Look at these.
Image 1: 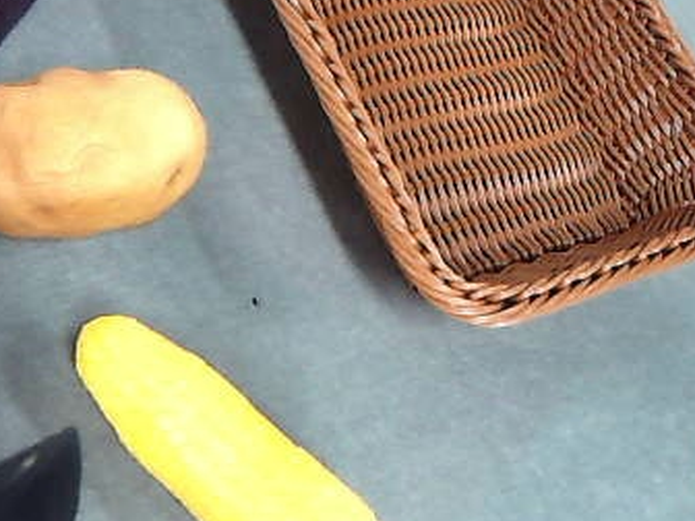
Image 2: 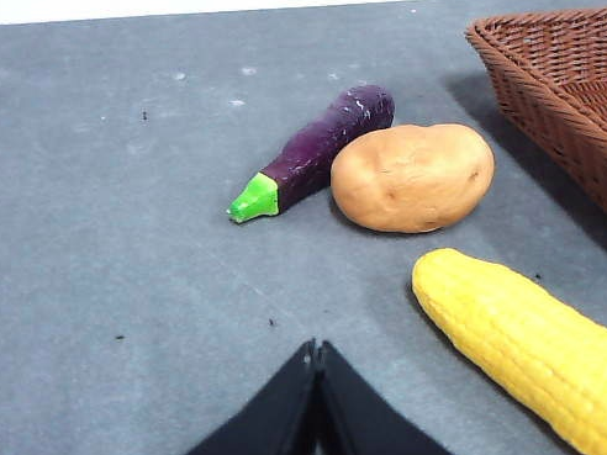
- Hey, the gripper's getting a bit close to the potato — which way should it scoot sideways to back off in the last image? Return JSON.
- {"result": "left"}
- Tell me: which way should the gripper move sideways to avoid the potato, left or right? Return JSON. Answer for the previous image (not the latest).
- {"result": "right"}
